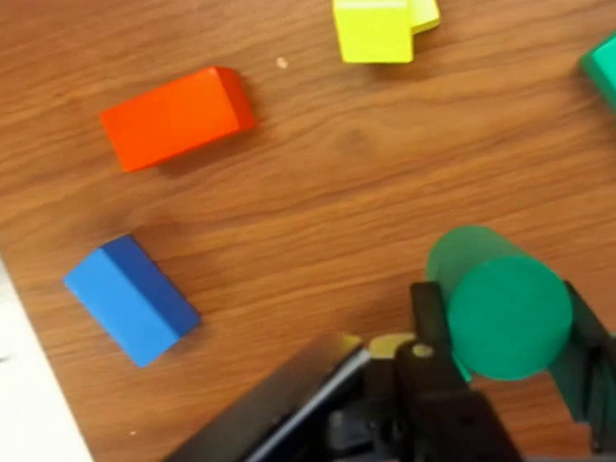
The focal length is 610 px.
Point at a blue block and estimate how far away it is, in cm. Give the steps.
Location: (130, 298)
Opposite edges: (91, 252), (172, 346)
Size in the image = √((172 − 91)² + (346 − 252)²) = 124 px
Real size ≈ 5.8 cm
Depth = focal length × real size / size in the image = 610 × 5.8 / 124 = 28.5 cm
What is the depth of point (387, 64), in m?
0.28
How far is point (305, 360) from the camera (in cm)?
12.0
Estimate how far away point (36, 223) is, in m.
0.32
